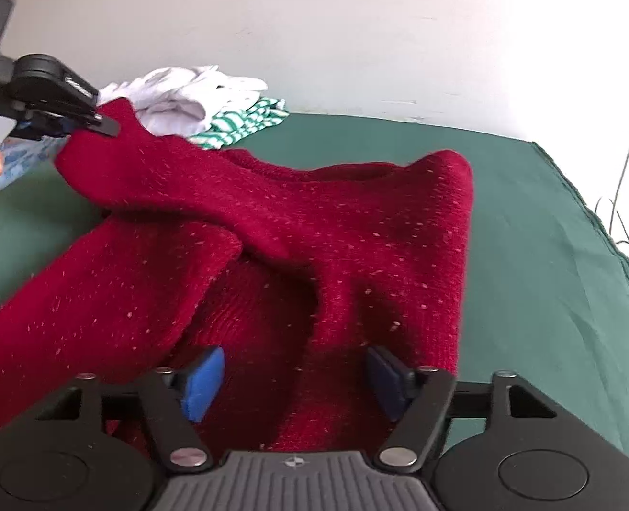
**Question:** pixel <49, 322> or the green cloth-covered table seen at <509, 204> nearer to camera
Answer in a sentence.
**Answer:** Between the green cloth-covered table seen at <509, 204> and pixel <49, 322>, the nearer to the camera turns out to be pixel <49, 322>.

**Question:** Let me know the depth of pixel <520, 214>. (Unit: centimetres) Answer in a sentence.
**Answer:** From the lens, pixel <520, 214> is about 26.7 cm away.

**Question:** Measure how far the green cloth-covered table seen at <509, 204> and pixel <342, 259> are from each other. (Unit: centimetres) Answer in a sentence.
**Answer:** Measured point to point, the green cloth-covered table seen at <509, 204> and pixel <342, 259> are 19.3 cm apart.

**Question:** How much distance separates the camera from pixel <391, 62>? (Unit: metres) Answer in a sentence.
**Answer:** The depth of pixel <391, 62> is 0.448 m.

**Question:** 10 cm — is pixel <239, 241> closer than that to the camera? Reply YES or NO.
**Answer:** NO

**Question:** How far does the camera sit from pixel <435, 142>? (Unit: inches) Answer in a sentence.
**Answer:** Along the camera's viewing axis, pixel <435, 142> is 16.4 in out.

